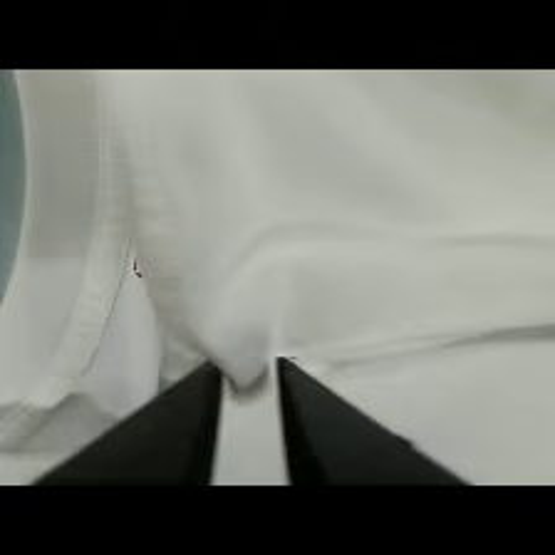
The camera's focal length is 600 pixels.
Pixel <489, 367> appears at a camera distance of 27.6 cm.
Pixel <526, 115> sits 23.4 cm from the camera.
The distance between the camera and pixel <400, 422> comes out to 26.7 cm.
As far as I can tell, pixel <524, 424> is 30.1 cm from the camera.
From where the picture was taken, pixel <548, 454> is about 31.7 cm away.
The image puts pixel <521, 380> at a depth of 28.8 cm.
